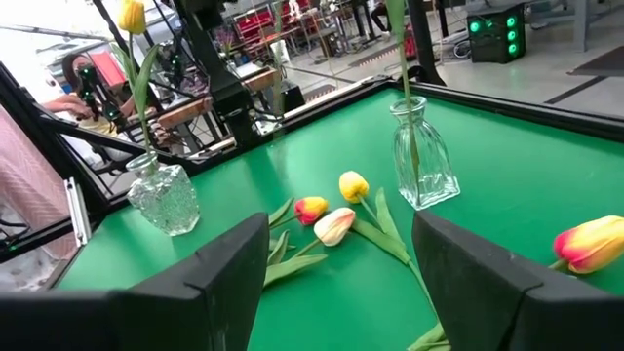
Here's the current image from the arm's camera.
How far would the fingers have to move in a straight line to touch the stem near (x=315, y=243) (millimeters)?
249 mm
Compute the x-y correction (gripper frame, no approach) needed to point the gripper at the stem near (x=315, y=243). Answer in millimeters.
6 mm left, 141 mm down
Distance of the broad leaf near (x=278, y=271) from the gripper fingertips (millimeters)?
225 mm
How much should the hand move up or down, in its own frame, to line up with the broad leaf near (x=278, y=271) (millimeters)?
147 mm down
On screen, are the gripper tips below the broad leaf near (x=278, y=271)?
no
